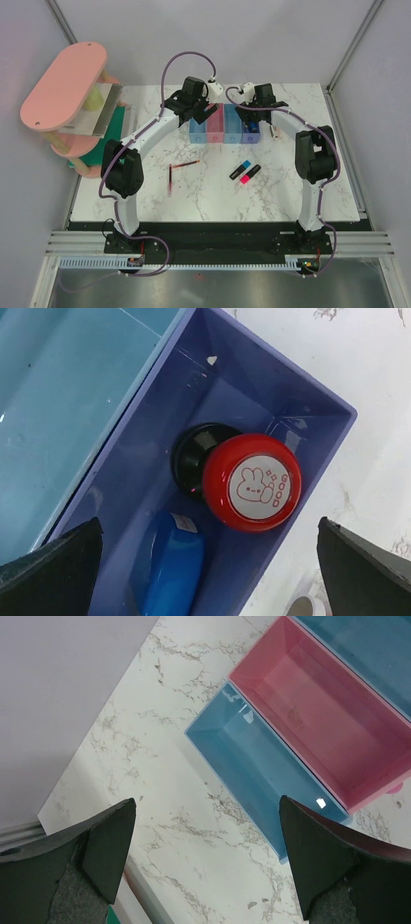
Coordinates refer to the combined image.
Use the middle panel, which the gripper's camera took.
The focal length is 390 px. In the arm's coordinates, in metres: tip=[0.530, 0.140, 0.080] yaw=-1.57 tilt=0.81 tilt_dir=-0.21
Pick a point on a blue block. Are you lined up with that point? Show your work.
Blue block: at (167, 579)
Where the gripper would land if lowered straight down: (186, 507)
Gap right in the picture ≈ -0.014 m
Gap up in the picture ≈ -0.024 m
Picture right, in the arm's axes = (cos(yaw), sin(yaw)) = (cos(-1.57), sin(-1.57)) = (0.001, -1.000)
Picture up, in the arm's axes = (-sin(yaw), cos(yaw)) = (1.000, 0.001)
Move = gap right · picture right + gap up · picture up = -0.014 · (0.001, -1.000) + (-0.024) · (1.000, 0.001) = (-0.024, 0.014) m
Target = tip + move = (0.530, 0.140) + (-0.024, 0.014) = (0.506, 0.154) m
Distance to move = √((-0.024)² + 0.014²) = 0.028 m
Lined up (within 0.02 m)? 0.028 ≥ 0.02, so no
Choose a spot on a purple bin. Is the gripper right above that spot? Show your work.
Purple bin: at (224, 358)
Where the gripper would land if lowered straight down: (186, 507)
Gap right in the picture ≈ 0.014 m
Gap up in the picture ≈ 0.072 m
Picture right, in the arm's axes = (cos(yaw), sin(yaw)) = (cos(-1.57), sin(-1.57)) = (0.001, -1.000)
Picture up, in the arm's axes = (-sin(yaw), cos(yaw)) = (1.000, 0.001)
Move = gap right · picture right + gap up · picture up = 0.014 · (0.001, -1.000) + 0.072 · (1.000, 0.001) = (0.072, -0.014) m
Target = tip + move = (0.530, 0.140) + (0.072, -0.014) = (0.602, 0.126) m
Distance to move = √(0.072² + (-0.014)²) = 0.073 m
Lined up (within 0.02 m)? 0.073 ≥ 0.02, so no
